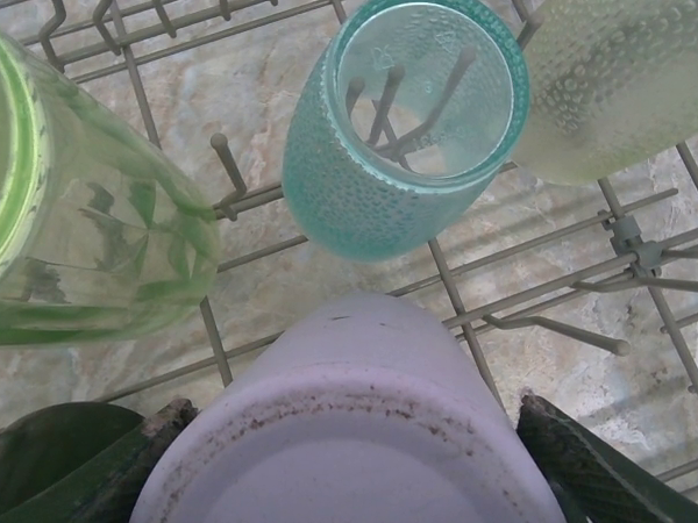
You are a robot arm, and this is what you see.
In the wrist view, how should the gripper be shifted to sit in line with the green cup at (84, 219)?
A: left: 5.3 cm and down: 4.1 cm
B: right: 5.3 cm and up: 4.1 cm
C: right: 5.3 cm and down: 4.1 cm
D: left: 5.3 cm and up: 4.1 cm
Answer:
D
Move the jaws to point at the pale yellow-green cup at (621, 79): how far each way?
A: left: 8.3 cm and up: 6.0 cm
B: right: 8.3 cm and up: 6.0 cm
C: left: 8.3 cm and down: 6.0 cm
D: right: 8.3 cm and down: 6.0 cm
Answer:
B
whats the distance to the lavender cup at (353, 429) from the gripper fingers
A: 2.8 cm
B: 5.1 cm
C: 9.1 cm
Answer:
A
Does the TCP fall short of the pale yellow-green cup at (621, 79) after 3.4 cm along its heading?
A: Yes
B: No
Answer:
A
